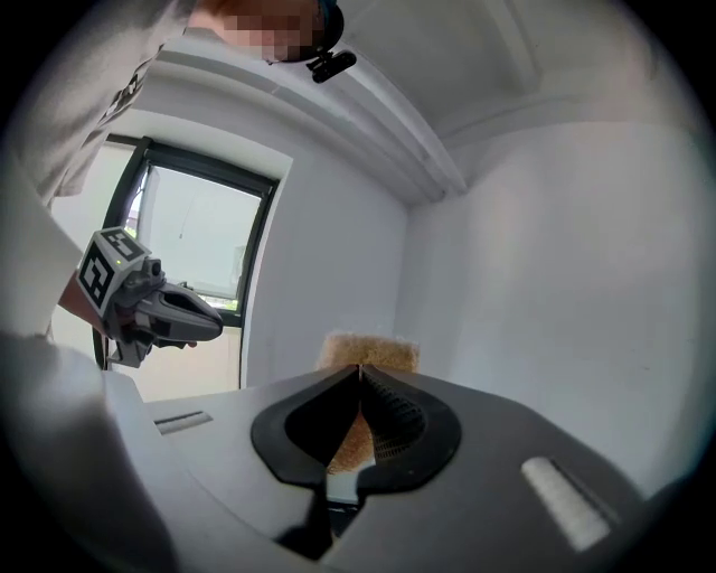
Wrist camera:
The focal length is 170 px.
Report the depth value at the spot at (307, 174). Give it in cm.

Approximately 84.9 centimeters

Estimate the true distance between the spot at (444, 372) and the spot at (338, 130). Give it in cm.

Approximately 172.9 centimeters

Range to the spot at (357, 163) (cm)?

Approximately 106.4 centimeters

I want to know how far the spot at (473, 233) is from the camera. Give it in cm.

Approximately 101.4 centimeters

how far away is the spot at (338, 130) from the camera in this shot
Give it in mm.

Approximately 852 millimeters

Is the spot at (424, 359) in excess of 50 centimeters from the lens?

Yes

